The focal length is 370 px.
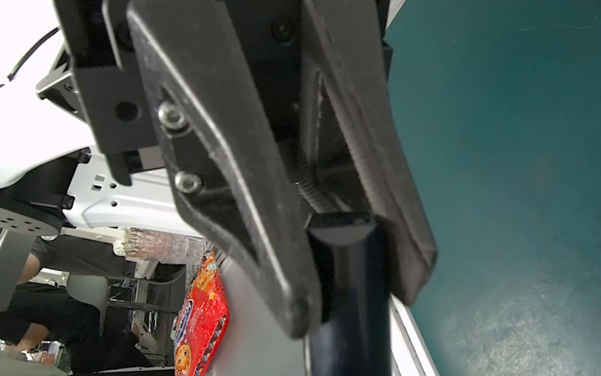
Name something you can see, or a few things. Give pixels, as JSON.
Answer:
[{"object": "glossy black lipstick", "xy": [348, 316]}]

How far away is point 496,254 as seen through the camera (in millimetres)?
345

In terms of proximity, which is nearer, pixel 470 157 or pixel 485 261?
pixel 485 261

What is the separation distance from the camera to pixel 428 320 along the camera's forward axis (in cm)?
38.4

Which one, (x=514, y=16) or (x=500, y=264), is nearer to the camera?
(x=500, y=264)

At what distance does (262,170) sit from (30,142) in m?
0.306

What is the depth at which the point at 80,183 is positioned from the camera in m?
0.386

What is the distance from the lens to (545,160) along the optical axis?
1.092ft

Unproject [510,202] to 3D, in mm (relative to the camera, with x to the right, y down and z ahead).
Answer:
(210, 14, 349)

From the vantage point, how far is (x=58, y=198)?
0.388m

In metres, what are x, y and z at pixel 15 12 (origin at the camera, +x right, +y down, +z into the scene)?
(-0.403, -0.234, 0.585)

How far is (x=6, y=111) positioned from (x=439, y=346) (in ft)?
1.353

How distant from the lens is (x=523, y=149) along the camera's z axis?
0.356 metres

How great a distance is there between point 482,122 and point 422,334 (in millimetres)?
231

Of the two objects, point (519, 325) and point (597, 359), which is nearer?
point (597, 359)

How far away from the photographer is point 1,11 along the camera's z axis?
1.909 feet

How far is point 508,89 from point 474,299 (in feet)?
0.710

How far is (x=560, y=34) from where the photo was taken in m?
0.360
